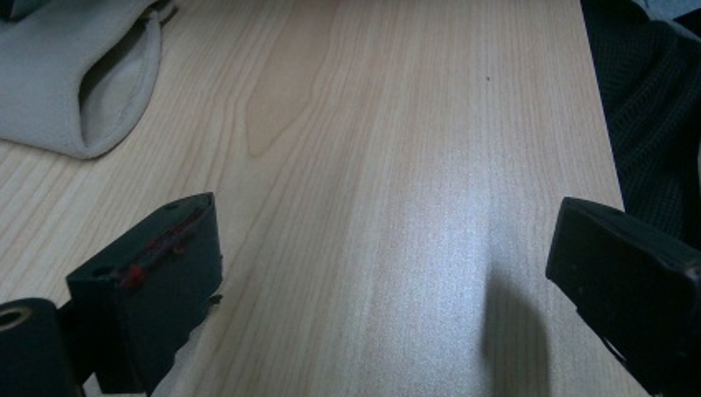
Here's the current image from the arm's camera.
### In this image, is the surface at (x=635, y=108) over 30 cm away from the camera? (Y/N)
N

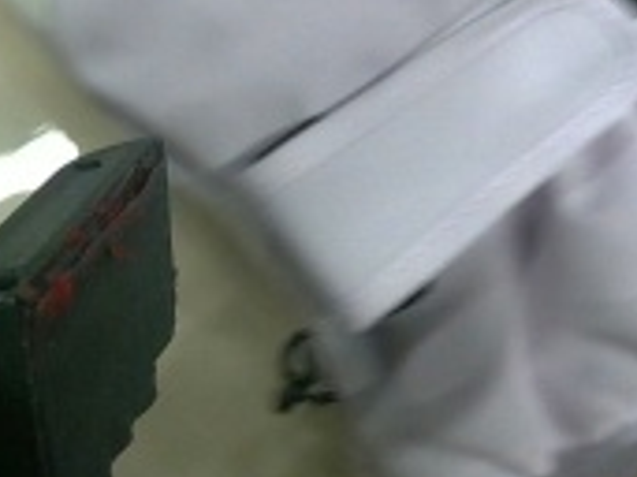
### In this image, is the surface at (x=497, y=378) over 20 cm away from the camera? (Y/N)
N

